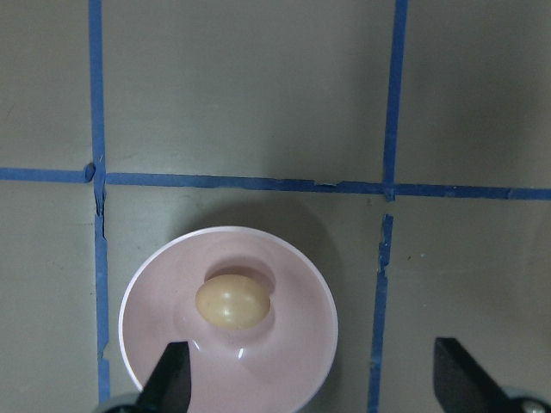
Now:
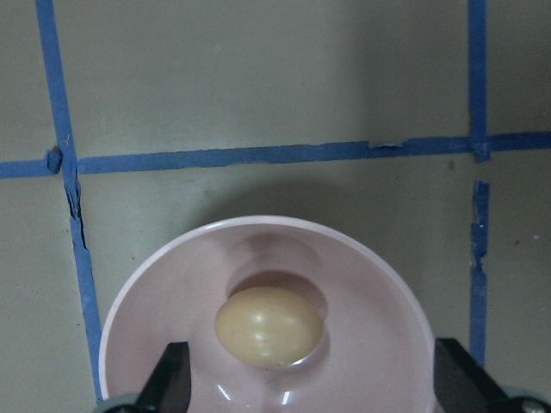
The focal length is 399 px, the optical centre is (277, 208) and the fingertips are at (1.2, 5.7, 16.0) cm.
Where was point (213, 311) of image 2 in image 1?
[195, 289]
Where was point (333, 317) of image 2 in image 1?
[278, 299]
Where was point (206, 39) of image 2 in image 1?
[208, 98]
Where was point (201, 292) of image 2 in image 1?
[187, 276]
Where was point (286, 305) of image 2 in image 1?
[246, 288]
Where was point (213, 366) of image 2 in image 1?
[191, 327]
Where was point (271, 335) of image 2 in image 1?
[234, 307]
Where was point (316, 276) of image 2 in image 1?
[269, 270]
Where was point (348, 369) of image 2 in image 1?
[285, 336]
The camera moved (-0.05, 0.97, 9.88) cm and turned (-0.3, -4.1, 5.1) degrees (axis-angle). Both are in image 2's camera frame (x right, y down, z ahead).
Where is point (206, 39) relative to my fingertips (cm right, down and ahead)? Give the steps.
Same point in image 1: (208, 98)
Lens distortion: small
Corrected for the turn = (208, 98) rotated by (0.3, 4.1, -5.1) degrees = (228, 102)
Parallax in y = 102 - 39 = 63 px
Pixels from centre = 102 - 208 = -106 px
Depth = (focal length × move down - pixels from centre × move ahead) / parallax = (399 × 0.97 - (-106) × 9.88) / 63 = (387.03 - (-1047.28)) / 63 = 1434.31 / 63 = 22.8 cm
Right of the camera = (x - centre x) × depth / focal length = (206 - 277) × 22.8 / 399 = -4.1 cm
Down from the camera = (y - centre y) × depth / focal length = (39 - 208) × 22.8 / 399 = -9.7 cm
From the fingertips = (right, down, depth) - fingertips = (-4.1, -9.7, 22.8) - (1.2, 5.7, 16.0) = (-5.3, -15.4, 6.8) cm
Between the fingers? no
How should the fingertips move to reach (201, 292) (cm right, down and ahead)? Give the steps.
Same point in image 1: (187, 276)
Lens distortion: small
Corrected for the turn = (187, 276) rotated by (0.3, 4.1, -5.1) degrees = (223, 279)
Parallax in x = 223 - 201 = 22 px
Pixels from centre = 223 - 277 = -54 px
Depth = (focal length × move right - pixels from centre × move ahead) / parallax = (399 × (-0.05) - (-54) × 9.88) / 22 = (-19.95 - (-533.52)) / 22 = 513.57 / 22 = 23.3 cm
Right of the camera = (x - centre x) × depth / focal length = (201 - 277) × 23.3 / 399 = -4.4 cm
Down from the camera = (y - centre y) × depth / focal length = (292 - 208) × 23.3 / 399 = 4.9 cm
From the fingertips = (right, down, depth) - fingertips = (-4.4, 4.9, 23.3) - (1.2, 5.7, 16.0) = (-5.6, -0.8, 7.3) cm
Between the fingers? no
